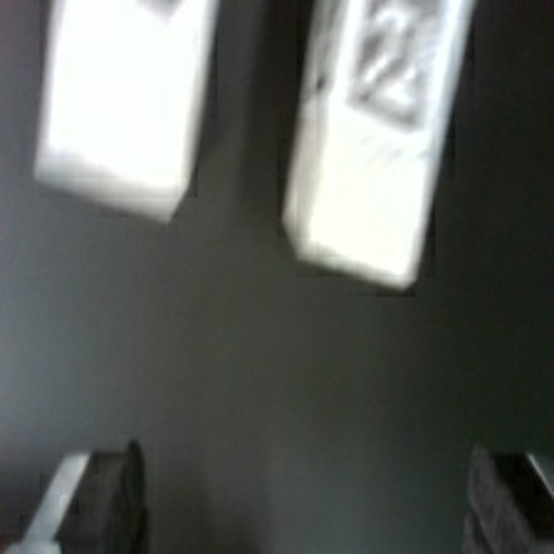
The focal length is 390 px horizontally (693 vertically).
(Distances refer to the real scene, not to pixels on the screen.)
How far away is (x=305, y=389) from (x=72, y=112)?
0.09 meters

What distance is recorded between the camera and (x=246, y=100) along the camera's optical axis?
0.401ft

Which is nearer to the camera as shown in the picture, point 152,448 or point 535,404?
point 152,448

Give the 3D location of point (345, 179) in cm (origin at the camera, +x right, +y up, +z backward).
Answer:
(1.6, 1.3, -10.0)

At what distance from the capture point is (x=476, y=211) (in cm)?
13.9

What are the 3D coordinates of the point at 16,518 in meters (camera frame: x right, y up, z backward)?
(-0.088, -0.046, -0.130)

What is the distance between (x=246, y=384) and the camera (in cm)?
13.5

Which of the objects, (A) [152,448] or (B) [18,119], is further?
(A) [152,448]

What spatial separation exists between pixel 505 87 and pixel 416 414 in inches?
2.82

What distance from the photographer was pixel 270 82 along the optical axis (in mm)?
123

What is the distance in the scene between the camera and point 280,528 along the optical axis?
0.476 feet

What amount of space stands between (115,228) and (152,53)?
0.04 m

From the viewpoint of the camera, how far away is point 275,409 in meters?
0.14

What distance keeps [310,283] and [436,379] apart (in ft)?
0.17

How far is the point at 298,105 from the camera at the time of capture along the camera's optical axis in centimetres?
12.5

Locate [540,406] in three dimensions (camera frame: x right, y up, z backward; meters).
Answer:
(0.102, -0.030, -0.154)

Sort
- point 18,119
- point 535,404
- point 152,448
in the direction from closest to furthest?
point 18,119 < point 152,448 < point 535,404

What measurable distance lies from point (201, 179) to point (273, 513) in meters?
0.07

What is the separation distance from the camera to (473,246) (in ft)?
0.46

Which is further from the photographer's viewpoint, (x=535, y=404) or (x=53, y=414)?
(x=535, y=404)

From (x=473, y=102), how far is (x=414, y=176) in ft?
0.16

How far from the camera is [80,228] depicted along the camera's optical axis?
0.12 meters

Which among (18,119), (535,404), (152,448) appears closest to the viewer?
(18,119)
